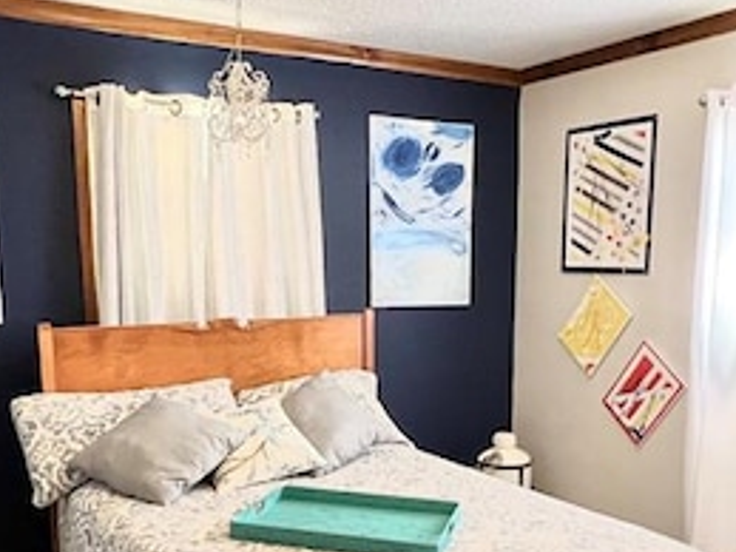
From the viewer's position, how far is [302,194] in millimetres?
3725

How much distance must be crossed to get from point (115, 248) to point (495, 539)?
6.35 ft

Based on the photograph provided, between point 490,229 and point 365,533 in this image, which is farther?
point 490,229

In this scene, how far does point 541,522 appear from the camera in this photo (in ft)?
7.77

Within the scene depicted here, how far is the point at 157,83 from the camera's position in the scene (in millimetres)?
3489

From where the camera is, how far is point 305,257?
3739 mm

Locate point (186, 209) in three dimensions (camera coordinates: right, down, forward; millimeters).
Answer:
(-747, -255, 3469)

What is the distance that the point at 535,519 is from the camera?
7.86ft

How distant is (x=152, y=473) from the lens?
262cm

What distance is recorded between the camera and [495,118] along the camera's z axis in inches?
175

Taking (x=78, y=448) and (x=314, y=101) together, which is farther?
(x=314, y=101)

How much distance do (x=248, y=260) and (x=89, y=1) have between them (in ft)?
3.74

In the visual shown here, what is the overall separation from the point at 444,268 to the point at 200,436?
1.87 meters

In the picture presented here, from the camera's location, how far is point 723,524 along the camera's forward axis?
3.32m

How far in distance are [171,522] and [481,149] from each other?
2.69 meters

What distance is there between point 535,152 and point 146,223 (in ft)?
6.81

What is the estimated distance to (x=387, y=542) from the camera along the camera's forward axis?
6.89 feet

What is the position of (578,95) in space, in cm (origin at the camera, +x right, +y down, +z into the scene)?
(101, -84, 413)

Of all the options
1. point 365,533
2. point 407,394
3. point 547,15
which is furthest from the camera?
point 407,394

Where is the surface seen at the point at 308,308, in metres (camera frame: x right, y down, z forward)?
(-0.27, 0.16, 3.76)

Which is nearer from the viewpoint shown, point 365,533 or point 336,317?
point 365,533

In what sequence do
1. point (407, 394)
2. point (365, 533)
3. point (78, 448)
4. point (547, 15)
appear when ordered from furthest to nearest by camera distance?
point (407, 394) > point (547, 15) > point (78, 448) > point (365, 533)

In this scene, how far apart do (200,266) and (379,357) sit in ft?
3.57
